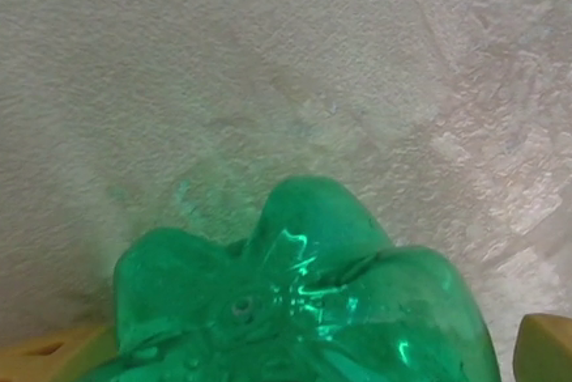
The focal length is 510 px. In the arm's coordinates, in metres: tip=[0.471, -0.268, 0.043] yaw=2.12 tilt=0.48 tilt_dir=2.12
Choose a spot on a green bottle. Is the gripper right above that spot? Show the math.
Green bottle: at (289, 355)
Going straight down, the gripper lands at: (270, 277)
Gap right in the image ≈ -0.013 m (measured parallel to the ground, though from here the point appears right of the landing spot)
Gap up in the image ≈ 0.019 m (measured parallel to the ground, though from here the point appears below the landing spot)
Image right, in the arm's axes = (cos(yaw), sin(yaw)) = (cos(2.12), sin(2.12)) = (-0.522, 0.853)
Image up, in the arm's axes = (-sin(yaw), cos(yaw)) = (-0.853, -0.522)
Move = gap right × image right + gap up × image up = -0.013 × (-0.522, 0.853) + 0.019 × (-0.853, -0.522) = (-0.009, -0.021) m
Goal = tip + move = (0.471, -0.268) + (-0.009, -0.021) = (0.462, -0.289) m
Length of the move = √((-0.009)² + (-0.021)²) = 0.023 m
Lined up (within 0.02 m)? 0.023 ≥ 0.02, so no
